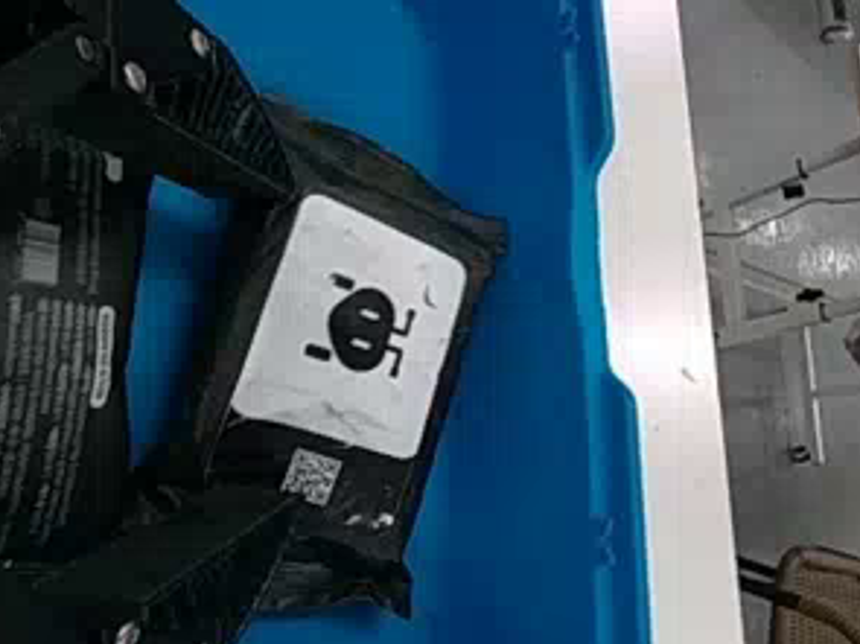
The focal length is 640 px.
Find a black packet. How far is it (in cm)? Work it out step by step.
Position in the image: (360, 266)
Opposite edges: (207, 338), (443, 413)
Apparent size = sqrt((443 - 207)^2 + (413 - 338)^2) = 248 px
Real size: about 7.6 cm
Depth = focal length * real size / apparent size = 640 * 7.6 / 248 = 19.6 cm
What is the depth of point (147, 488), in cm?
16.8
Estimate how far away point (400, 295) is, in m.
0.202
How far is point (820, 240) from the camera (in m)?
2.596
